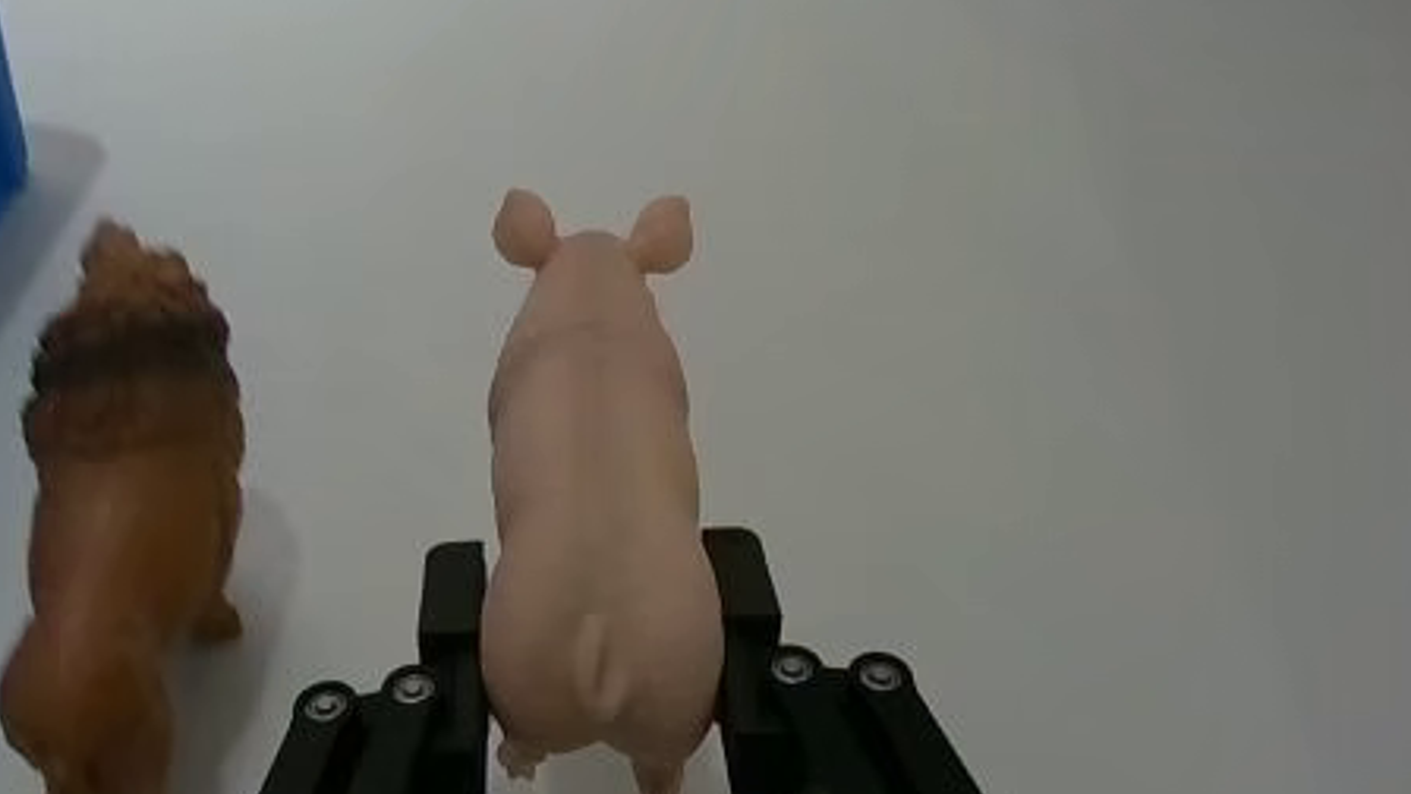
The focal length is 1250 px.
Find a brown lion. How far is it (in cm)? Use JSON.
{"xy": [124, 483], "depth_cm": 18.4}
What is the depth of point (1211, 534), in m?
0.262
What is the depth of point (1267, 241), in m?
0.342
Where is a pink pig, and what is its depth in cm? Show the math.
Position in the image: (587, 423)
Opposite edges: (495, 506), (697, 511)
Apparent size = sqrt((697 - 495)**2 + (511 - 506)**2) = 202 px
Actual size ~ 2.6 cm
Distance = focal length * actual size / apparent size = 1250 * 2.6 / 202 = 16.1 cm
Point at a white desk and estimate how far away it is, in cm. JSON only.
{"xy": [1132, 133], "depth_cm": 37.6}
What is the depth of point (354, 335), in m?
0.289
